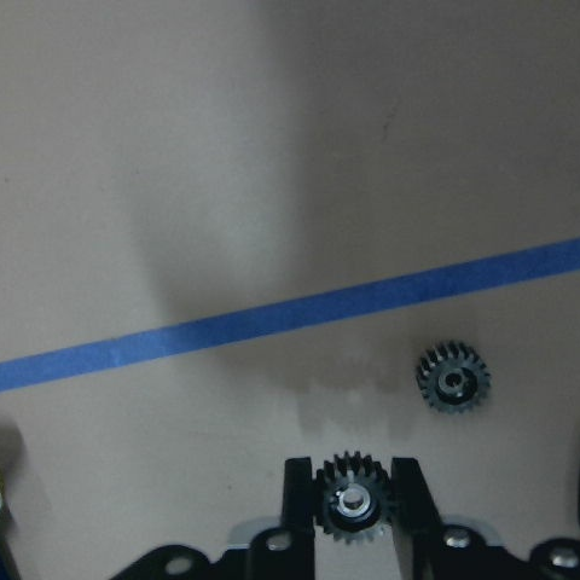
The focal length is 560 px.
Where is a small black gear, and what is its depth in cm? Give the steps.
Location: (453, 377)
Edge pixels: (437, 346), (468, 408)
Size in the image = √((468 - 437)² + (408 - 346)²) = 69 px
Actual size ≈ 2.2 cm
Depth = focal length · actual size / size in the image = 560 · 2.2 / 69 = 17.9 cm
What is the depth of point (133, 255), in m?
0.175
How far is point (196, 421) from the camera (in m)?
0.189
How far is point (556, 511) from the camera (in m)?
0.195
